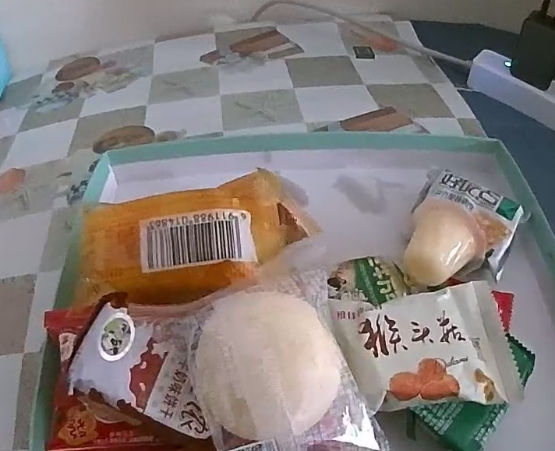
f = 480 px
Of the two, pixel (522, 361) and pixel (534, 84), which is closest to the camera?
Pixel (522, 361).
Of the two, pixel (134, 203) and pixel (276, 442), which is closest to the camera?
Pixel (276, 442).
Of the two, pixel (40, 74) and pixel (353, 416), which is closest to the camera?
Pixel (353, 416).
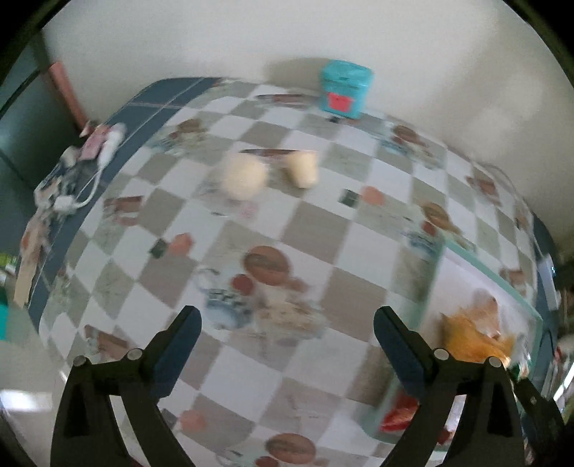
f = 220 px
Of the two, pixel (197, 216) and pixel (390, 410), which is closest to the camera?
Pixel (390, 410).
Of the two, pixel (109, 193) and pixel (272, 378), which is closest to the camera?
Pixel (272, 378).
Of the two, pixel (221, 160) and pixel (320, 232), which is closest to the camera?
Pixel (320, 232).
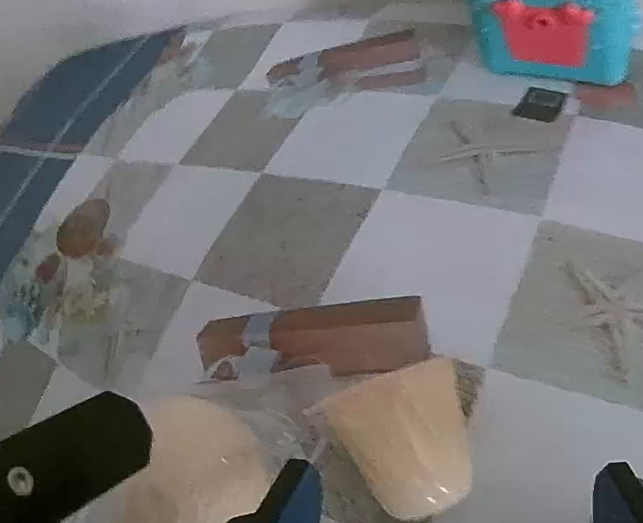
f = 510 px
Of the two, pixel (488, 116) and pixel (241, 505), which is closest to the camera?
Pixel (241, 505).
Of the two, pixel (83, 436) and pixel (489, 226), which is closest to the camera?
Pixel (83, 436).
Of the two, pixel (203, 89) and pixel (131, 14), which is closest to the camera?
Pixel (203, 89).
